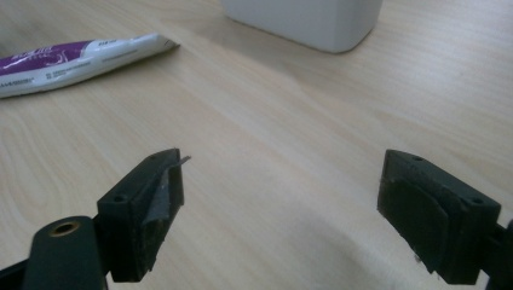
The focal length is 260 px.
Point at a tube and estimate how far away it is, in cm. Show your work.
Pixel: (78, 57)
Edge pixels: (81, 41), (89, 78)
Span in the image = sqrt((89 - 81)^2 + (78 - 41)^2) = 38 px
True span ≈ 3.1 cm
Depth = focal length * true span / span in the image = 260 * 3.1 / 38 = 21.2 cm
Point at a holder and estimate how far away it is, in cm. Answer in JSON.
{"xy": [305, 19], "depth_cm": 20.3}
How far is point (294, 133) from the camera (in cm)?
18.3
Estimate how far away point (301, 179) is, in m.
0.17
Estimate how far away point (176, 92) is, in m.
0.22
